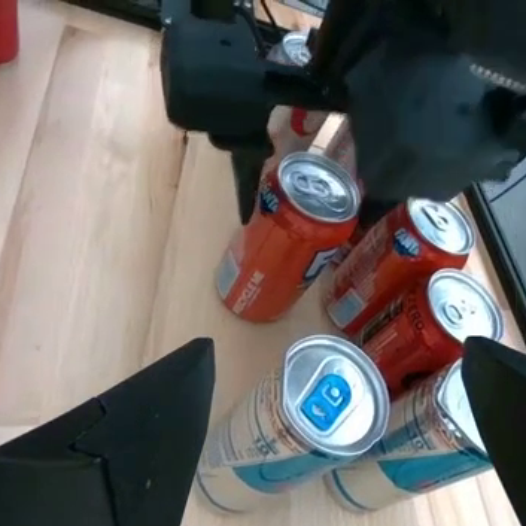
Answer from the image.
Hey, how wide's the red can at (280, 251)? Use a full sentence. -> The true width of the red can at (280, 251) is 5.5 cm.
